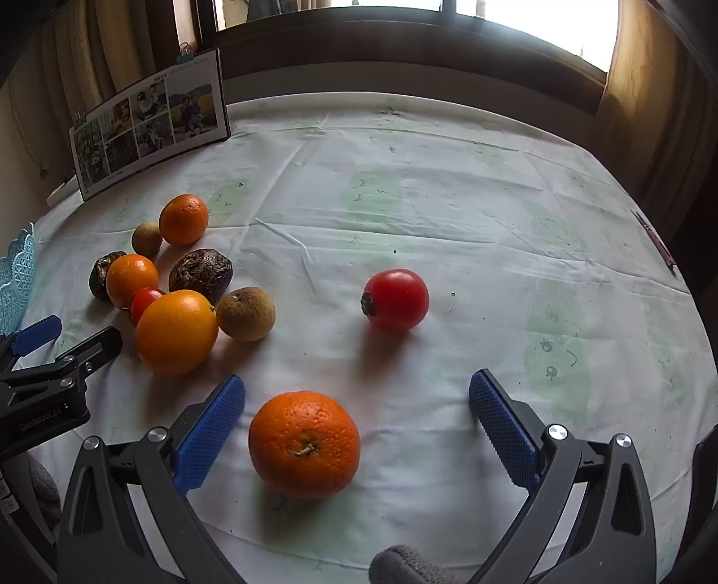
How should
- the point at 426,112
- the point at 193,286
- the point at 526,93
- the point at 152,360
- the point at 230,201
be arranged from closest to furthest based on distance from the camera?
the point at 152,360, the point at 193,286, the point at 230,201, the point at 426,112, the point at 526,93

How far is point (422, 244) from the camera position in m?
0.161

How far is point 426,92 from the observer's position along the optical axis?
0.506 meters

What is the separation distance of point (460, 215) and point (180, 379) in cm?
20.0

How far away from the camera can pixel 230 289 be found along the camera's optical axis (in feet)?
0.472

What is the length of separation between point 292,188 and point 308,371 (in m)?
0.150

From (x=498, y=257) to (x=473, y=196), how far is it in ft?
0.219

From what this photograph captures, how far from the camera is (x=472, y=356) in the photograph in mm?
118

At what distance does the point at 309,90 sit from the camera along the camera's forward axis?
0.535 metres

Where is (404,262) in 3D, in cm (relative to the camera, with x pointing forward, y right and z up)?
(15.2, 2.7, 1.9)

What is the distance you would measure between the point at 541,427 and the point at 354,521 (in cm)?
7.5

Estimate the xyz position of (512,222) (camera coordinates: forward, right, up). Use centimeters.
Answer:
(17.6, 11.6, 5.4)

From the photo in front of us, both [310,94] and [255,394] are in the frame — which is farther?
[310,94]

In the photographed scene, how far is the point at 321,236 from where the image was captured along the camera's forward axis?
0.167 metres

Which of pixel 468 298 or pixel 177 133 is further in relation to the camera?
pixel 177 133

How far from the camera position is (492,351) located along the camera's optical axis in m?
0.119

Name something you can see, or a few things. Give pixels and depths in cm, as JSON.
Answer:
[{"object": "red tomato-like fruit", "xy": [395, 300], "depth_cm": 11.1}, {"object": "tablecloth", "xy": [449, 202], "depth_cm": 18.8}, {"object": "mandarin", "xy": [304, 445], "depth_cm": 7.1}]

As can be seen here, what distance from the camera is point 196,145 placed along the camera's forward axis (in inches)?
11.41
